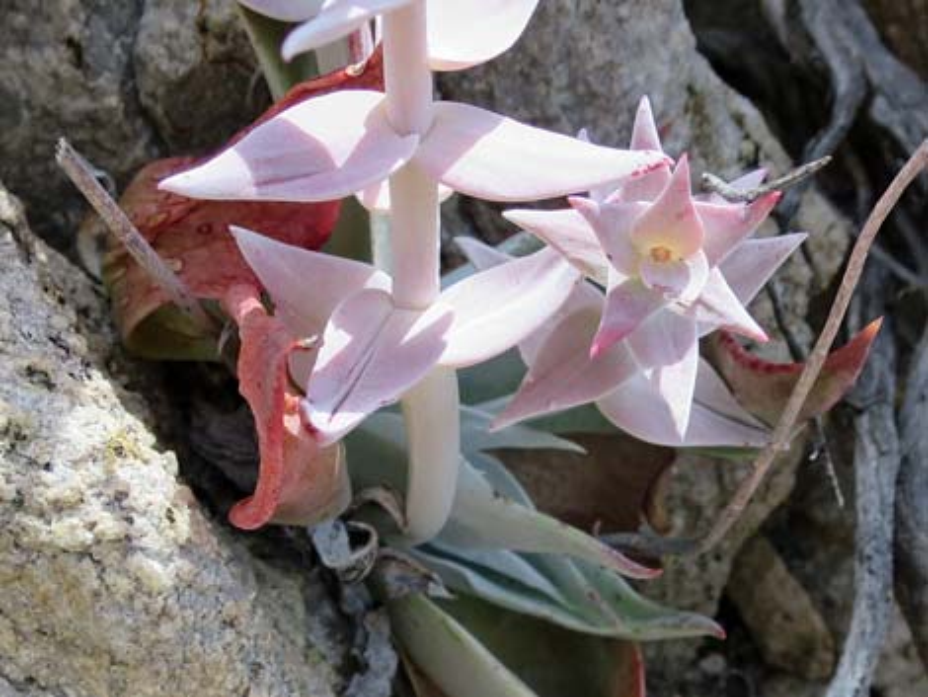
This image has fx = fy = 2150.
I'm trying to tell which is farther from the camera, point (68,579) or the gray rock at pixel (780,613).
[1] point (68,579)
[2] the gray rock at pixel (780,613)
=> [2] the gray rock at pixel (780,613)
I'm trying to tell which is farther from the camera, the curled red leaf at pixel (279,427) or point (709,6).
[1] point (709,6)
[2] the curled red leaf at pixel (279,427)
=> [1] point (709,6)
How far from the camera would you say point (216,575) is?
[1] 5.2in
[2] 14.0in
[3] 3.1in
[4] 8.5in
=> [2] 14.0in
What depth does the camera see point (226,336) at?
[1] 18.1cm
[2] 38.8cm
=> [2] 38.8cm
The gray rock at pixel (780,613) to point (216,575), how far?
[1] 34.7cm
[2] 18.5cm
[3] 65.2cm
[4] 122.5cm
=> [2] 18.5cm
